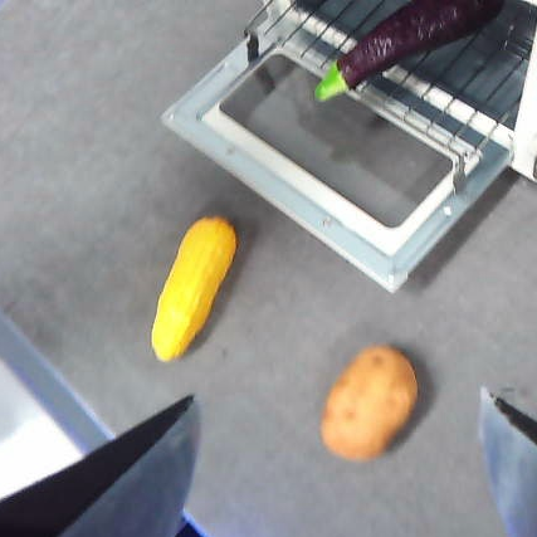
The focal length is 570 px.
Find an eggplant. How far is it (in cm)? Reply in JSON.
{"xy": [411, 30], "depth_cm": 44.8}
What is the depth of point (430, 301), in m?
0.496
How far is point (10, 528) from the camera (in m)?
0.067
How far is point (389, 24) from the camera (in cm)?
45.2
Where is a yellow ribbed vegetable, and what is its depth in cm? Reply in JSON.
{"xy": [194, 286], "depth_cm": 49.0}
